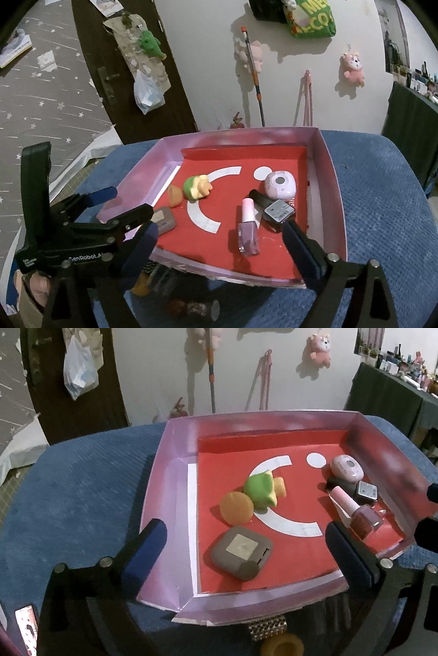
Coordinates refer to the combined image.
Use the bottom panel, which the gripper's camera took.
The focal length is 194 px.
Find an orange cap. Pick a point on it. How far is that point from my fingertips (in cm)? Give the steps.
Where the fingertips would meet: pixel (243, 516), depth ≈ 13.1 cm
Orange cap: pixel (237, 508), depth ≈ 20.4 cm
Ahead = object depth - fingertip depth = 20.4 - 13.1 = 7.3 cm
Right of the fingertips ≈ -0.8 cm
Down from the fingertips ≈ 1.0 cm
Distance = sqrt(ahead^2 + right^2 + down^2) = sqrt(7.3^2 + (-0.8)^2 + 1.0^2) = 7.4 cm
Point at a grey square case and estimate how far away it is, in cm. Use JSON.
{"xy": [242, 552], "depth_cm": 16.1}
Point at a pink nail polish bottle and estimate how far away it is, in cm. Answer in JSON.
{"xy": [355, 512], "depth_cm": 18.9}
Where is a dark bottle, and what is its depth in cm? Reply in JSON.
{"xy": [360, 490], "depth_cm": 21.9}
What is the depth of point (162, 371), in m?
1.122
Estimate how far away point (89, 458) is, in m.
0.281
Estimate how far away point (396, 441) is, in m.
0.366
